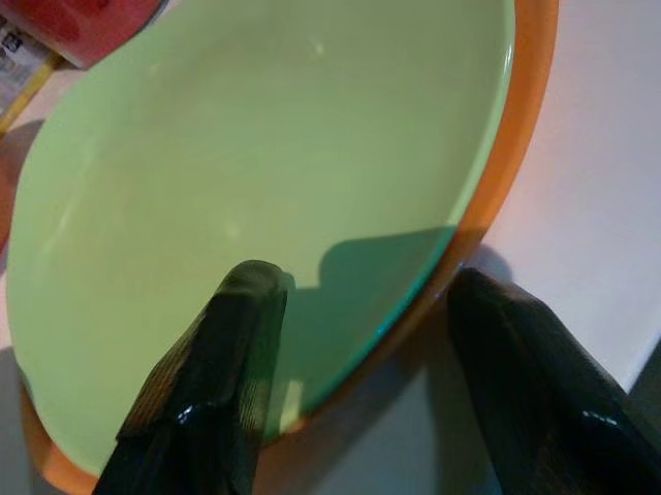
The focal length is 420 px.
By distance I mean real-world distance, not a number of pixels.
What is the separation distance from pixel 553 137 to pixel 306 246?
0.237ft

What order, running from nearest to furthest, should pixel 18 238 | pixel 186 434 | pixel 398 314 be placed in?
pixel 186 434
pixel 398 314
pixel 18 238

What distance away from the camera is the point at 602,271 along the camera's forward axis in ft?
0.318

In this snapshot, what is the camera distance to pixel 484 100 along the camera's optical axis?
10.3 centimetres

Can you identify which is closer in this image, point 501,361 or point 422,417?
point 501,361

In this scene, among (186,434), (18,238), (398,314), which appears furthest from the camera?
(18,238)

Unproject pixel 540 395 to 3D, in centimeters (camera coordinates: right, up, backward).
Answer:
(3.1, -2.2, -6.3)

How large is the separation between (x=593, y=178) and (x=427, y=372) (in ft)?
0.212

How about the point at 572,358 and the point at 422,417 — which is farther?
the point at 422,417

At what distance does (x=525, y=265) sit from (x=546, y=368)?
4.4cm

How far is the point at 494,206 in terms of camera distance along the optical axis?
10.5 cm

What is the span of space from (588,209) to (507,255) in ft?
0.076

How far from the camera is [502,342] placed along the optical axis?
0.241 ft

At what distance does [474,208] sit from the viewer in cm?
10.3

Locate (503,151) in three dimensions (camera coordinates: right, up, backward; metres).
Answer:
(0.043, 0.024, -0.106)

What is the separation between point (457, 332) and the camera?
0.094 m

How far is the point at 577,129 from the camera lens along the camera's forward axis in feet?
0.361

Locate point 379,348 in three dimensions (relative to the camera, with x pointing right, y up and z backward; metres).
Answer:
(0.011, -0.023, -0.096)

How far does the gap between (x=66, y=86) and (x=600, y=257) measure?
385mm

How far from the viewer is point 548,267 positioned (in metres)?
0.101

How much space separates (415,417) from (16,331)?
0.158 metres

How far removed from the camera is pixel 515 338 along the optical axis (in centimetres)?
7.0

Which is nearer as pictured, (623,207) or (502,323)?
(502,323)
